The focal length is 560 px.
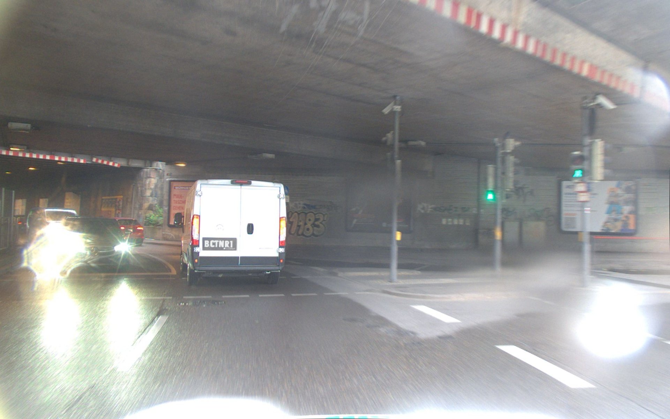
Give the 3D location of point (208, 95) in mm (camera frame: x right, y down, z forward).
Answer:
(-3383, -2707, 14457)

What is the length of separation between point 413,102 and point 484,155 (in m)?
12.4

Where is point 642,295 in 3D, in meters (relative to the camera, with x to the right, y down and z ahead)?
(5.81, 1.63, 10.83)

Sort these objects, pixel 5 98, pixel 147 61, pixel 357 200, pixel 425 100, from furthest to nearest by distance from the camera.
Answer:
1. pixel 357 200
2. pixel 5 98
3. pixel 425 100
4. pixel 147 61

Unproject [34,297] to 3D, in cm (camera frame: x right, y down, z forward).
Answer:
(-569, 162, 1049)

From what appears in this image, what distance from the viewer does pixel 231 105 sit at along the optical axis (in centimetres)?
1586

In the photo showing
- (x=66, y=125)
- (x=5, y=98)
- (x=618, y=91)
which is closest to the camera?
(x=618, y=91)

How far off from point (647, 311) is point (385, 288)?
4767mm

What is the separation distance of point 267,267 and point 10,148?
2056 cm

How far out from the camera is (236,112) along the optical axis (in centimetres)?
1681

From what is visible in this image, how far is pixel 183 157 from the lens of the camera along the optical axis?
29.1m

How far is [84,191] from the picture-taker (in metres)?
45.0

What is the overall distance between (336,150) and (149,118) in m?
9.29

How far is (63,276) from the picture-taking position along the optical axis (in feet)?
46.2

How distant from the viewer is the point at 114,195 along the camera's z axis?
40702mm

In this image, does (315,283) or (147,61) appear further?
(315,283)

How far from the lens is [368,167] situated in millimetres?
31230

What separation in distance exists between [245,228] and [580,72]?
722 centimetres

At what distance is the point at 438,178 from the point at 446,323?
2414 centimetres

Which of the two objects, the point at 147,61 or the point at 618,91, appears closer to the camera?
the point at 147,61

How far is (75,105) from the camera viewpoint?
19.1 metres

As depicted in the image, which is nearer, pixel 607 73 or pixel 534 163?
pixel 607 73

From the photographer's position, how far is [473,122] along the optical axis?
17.0 metres
